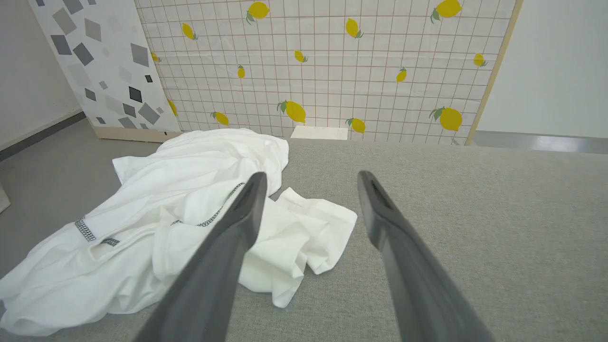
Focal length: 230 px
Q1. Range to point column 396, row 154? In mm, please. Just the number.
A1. 383

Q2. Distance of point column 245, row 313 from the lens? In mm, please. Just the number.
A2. 196

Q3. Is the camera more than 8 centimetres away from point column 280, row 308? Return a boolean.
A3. True

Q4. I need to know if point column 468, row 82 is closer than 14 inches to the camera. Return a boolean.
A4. False

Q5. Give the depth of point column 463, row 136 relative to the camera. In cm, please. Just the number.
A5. 88.6

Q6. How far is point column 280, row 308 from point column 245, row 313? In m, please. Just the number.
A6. 0.030

